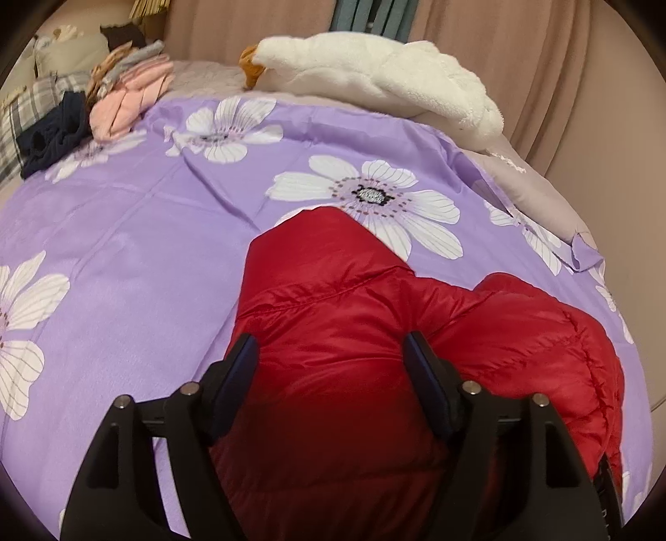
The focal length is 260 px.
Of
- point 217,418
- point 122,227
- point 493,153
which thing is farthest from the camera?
point 493,153

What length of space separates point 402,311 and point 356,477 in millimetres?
82

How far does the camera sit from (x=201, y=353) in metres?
0.130

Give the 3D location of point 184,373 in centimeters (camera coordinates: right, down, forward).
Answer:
(-8.4, 5.6, 11.9)

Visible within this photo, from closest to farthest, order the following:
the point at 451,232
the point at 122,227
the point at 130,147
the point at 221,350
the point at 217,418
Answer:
1. the point at 217,418
2. the point at 221,350
3. the point at 122,227
4. the point at 451,232
5. the point at 130,147

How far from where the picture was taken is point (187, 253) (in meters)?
0.179

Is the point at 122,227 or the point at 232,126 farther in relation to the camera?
the point at 232,126

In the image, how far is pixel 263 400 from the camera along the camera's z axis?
0.097m

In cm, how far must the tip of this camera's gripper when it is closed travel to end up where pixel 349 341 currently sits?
2.0

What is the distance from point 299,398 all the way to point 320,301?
4.8cm

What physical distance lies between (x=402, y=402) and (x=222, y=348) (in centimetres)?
10.3

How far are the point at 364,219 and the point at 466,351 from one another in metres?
0.164

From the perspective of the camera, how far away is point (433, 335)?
0.407 ft

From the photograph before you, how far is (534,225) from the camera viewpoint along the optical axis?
317 mm

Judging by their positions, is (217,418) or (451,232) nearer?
(217,418)

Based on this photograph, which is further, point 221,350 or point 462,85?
point 462,85

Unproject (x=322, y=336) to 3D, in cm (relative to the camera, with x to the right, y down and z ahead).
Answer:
(-0.5, 2.9, 11.4)

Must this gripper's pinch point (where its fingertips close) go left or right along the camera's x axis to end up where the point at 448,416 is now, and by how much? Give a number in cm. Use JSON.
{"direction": "right", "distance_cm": 3.6}

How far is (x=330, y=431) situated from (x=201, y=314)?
11.0 centimetres

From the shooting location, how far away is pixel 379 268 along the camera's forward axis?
0.137 metres

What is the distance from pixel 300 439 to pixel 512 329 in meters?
0.111

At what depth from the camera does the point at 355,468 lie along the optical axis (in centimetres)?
7.2

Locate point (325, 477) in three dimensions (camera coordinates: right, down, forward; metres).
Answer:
(-0.003, 0.073, 0.071)

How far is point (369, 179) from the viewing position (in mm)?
297

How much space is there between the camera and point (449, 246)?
240 millimetres

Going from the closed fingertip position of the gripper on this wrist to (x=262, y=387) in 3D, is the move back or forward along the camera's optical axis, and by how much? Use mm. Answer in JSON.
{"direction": "back", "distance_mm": 29}

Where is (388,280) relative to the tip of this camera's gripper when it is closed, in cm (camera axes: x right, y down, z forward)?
(2.9, -3.1, 0.3)
